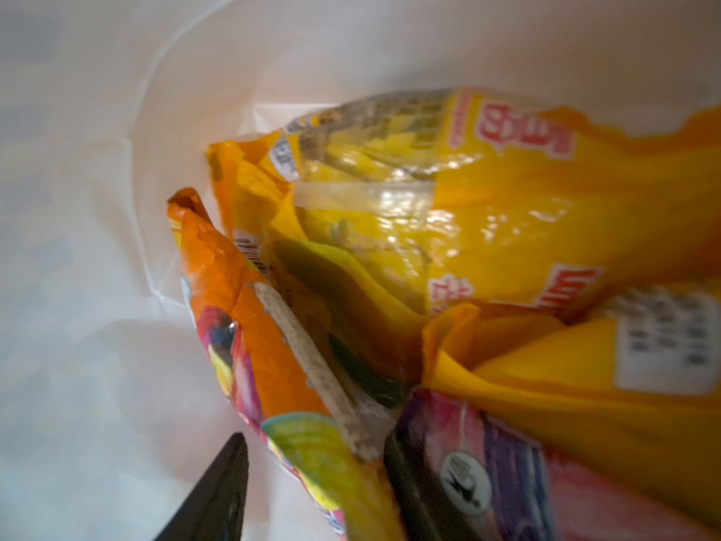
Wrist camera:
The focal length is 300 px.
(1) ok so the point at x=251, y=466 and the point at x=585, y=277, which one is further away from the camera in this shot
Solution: The point at x=251, y=466
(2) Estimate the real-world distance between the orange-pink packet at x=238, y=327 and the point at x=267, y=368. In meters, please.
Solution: 0.013 m
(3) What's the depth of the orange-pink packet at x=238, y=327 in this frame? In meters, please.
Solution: 0.078 m
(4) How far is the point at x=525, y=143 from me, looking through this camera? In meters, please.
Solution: 0.074 m
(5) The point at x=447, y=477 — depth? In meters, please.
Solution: 0.071 m
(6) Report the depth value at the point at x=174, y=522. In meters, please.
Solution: 0.057 m
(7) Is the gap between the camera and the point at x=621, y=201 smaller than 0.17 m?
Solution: Yes
